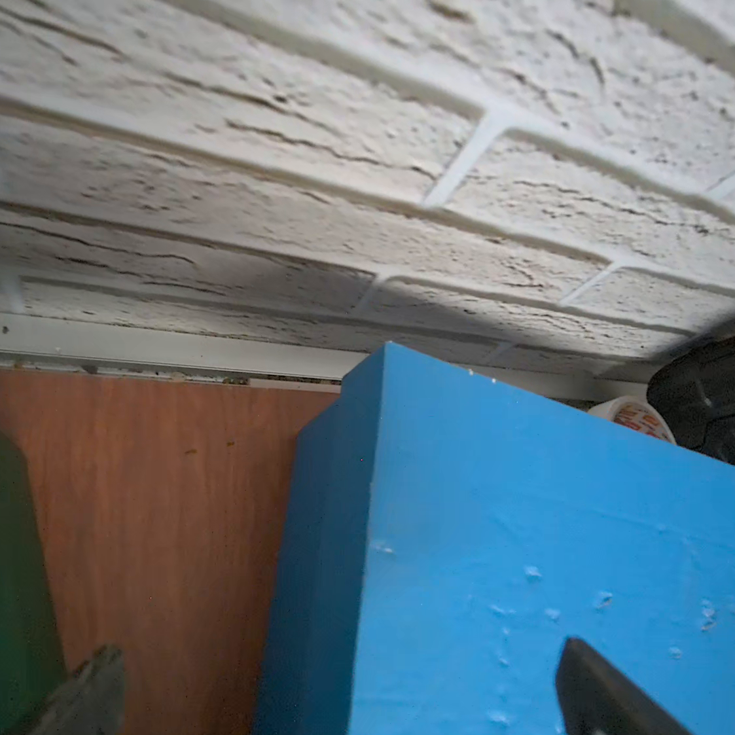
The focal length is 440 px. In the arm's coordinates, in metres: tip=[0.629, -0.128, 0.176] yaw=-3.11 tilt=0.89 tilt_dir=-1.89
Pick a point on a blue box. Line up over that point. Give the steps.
Blue box: at (497, 525)
Going straight down, the gripper lands at: (231, 606)
Gap right in the picture ≈ 0.076 m
Gap up in the picture ≈ 0.031 m
Picture right, in the arm's axes = (cos(yaw), sin(yaw)) = (cos(-3.11), sin(-3.11)) = (-1.000, -0.032)
Picture up, in the arm's axes = (-sin(yaw), cos(yaw)) = (0.032, -1.000)
Move = gap right × picture right + gap up × picture up = 0.076 × (-1.000, -0.032) + 0.031 × (0.032, -1.000) = (-0.075, -0.033) m
Target = tip + move = (0.629, -0.128) + (-0.075, -0.033) = (0.554, -0.161) m
Distance to move = √((-0.075)² + (-0.033)²) = 0.082 m
Lined up already (within 0.02 m)? 0.082 ≥ 0.02, so no
